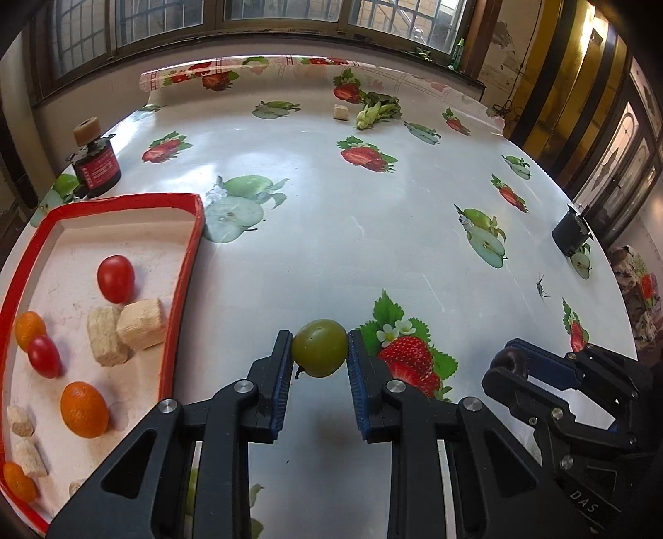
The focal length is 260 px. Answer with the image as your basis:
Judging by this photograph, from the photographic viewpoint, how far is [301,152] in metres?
0.283

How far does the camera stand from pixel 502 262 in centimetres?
22.7

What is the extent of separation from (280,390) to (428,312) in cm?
13.9

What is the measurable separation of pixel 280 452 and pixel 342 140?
348 millimetres

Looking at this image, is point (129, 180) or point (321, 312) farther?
point (129, 180)

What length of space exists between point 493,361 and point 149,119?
562 millimetres

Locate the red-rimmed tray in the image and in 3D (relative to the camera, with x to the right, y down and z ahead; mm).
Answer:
(182, 290), at (-84, 11, 143)

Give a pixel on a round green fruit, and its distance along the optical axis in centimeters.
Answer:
(319,348), 10.7 centimeters

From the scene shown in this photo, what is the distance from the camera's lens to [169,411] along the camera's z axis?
6.1 centimetres

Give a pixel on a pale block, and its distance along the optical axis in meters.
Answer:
[340,112], 0.350 meters

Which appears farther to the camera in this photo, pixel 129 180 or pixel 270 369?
pixel 129 180

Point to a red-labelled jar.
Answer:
(97, 166)

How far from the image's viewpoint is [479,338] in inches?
6.80

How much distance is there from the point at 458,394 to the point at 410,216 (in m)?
0.170

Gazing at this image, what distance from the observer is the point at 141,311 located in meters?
0.122

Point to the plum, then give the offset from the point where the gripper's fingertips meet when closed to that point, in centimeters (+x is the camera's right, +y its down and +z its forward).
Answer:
(510, 361), offset (10.7, 1.5, -2.5)

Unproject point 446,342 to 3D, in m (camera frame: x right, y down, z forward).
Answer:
(0.095, 0.052, 0.167)

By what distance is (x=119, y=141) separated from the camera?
0.279 m

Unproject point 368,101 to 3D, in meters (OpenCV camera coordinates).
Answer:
(0.089, -0.303, 0.374)

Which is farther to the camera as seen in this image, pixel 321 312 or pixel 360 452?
pixel 321 312

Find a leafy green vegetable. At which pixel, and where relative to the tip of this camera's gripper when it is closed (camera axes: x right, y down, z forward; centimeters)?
(375,112), offset (9.1, -29.0, 21.3)

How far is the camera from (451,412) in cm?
6.6

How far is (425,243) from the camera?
22.1 cm
